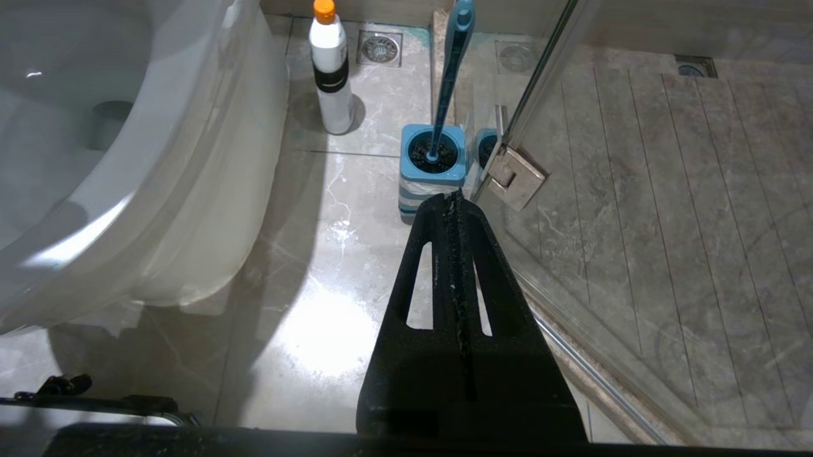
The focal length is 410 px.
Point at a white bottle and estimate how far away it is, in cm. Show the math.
Position in the image: (328, 39)
Endpoints: (314, 69), (348, 63)
Apparent size = √((348 − 314)² + (69 − 63)²) = 35 px
Actual size ≈ 5.7 cm
Distance = focal length × actual size / apparent size = 410 × 5.7 / 35 = 66.8 cm
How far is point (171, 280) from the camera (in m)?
0.565
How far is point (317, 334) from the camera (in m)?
0.687
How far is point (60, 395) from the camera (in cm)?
50.0
